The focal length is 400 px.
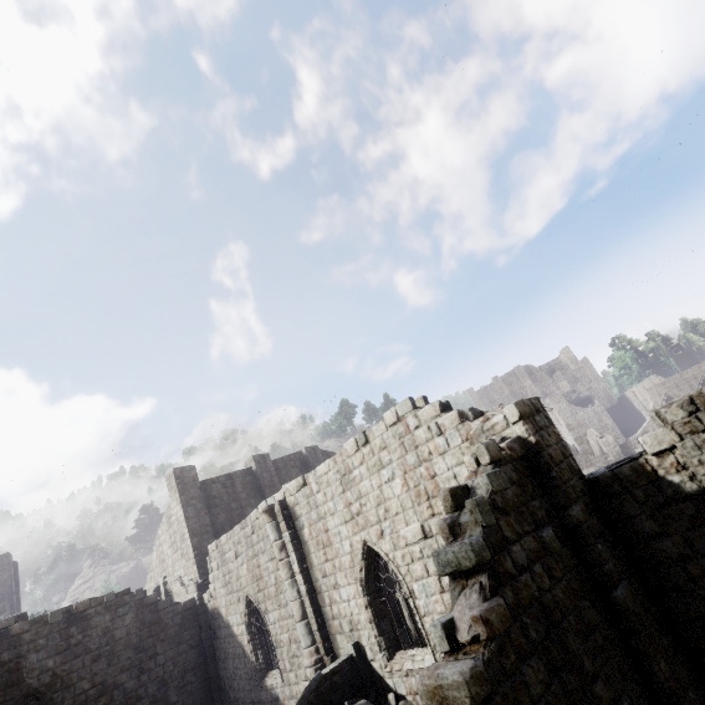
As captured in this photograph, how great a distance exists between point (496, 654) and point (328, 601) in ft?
30.8

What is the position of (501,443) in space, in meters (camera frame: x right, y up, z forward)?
(2.99, -1.85, 7.80)

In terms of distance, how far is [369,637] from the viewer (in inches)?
448

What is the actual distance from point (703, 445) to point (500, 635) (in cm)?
512

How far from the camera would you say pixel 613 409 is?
2389 inches

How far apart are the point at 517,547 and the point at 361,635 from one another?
26.2 ft

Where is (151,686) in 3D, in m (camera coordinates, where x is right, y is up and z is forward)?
(-8.82, -14.76, 17.38)

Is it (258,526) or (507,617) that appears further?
(258,526)

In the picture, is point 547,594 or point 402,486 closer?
point 547,594

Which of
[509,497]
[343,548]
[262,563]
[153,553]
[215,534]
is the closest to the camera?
[509,497]

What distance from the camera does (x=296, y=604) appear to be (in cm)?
1326

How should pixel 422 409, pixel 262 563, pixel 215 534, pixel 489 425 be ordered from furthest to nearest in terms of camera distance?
pixel 215 534, pixel 262 563, pixel 422 409, pixel 489 425

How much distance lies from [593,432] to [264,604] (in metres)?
47.9

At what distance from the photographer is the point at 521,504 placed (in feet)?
22.8

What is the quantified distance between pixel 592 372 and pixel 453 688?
73.5 metres

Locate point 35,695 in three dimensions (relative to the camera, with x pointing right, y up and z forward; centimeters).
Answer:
(-1228, -1339, 1552)

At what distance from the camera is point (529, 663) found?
513cm

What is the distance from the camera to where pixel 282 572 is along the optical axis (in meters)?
13.8

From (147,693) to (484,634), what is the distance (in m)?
19.6

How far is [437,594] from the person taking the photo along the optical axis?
9.67 metres

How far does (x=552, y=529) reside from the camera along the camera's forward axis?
7.06 metres

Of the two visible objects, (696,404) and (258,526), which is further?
(258,526)

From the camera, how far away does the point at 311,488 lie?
1357 cm
